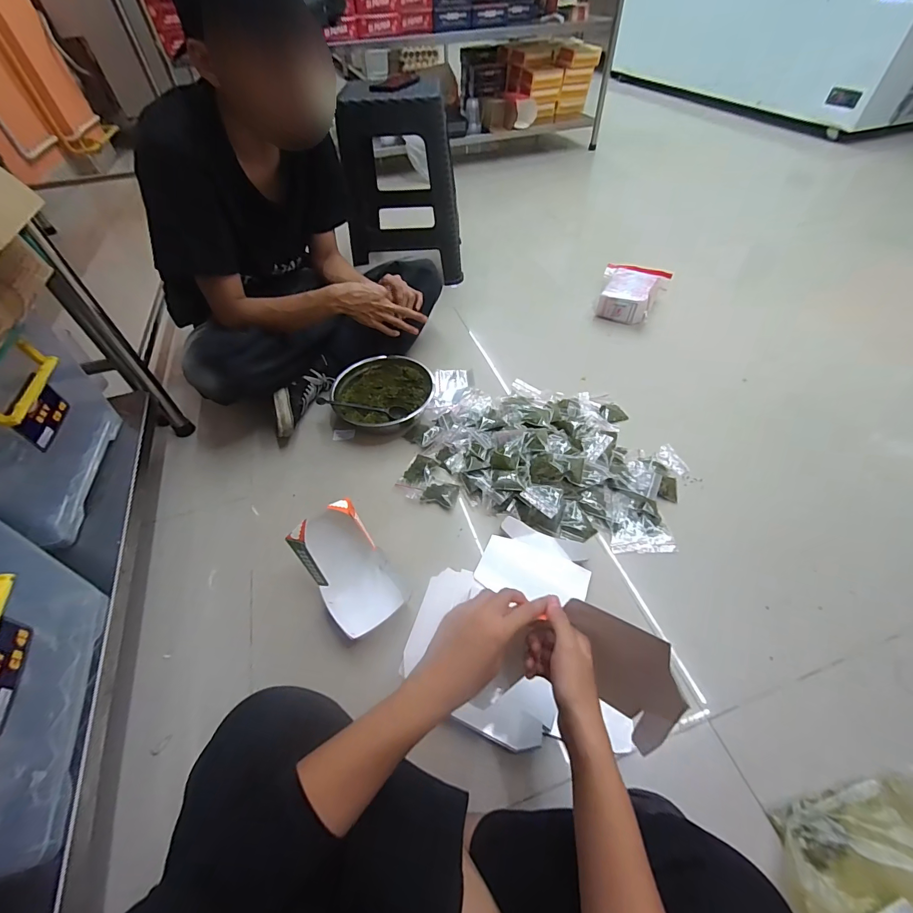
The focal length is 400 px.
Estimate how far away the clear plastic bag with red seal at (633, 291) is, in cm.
118.8
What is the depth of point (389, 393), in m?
0.901
